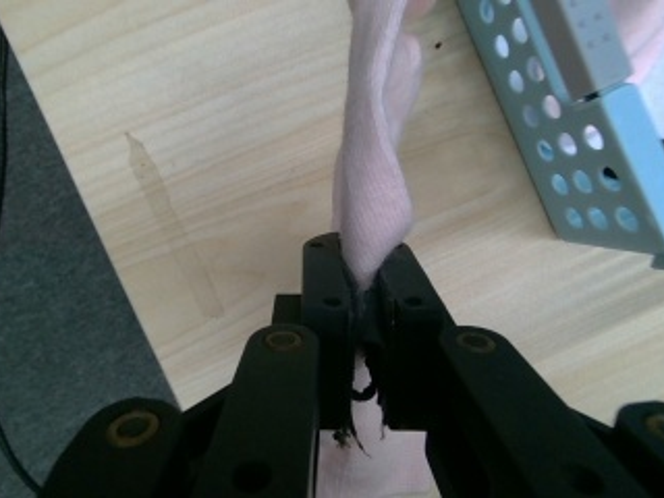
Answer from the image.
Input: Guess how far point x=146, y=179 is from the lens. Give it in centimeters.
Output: 19.6
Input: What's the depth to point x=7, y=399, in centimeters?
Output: 81.7
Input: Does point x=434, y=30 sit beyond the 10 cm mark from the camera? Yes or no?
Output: Yes
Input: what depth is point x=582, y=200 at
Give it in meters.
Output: 0.175
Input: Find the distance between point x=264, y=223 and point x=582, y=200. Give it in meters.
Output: 0.129
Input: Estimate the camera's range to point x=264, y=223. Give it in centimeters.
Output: 20.2
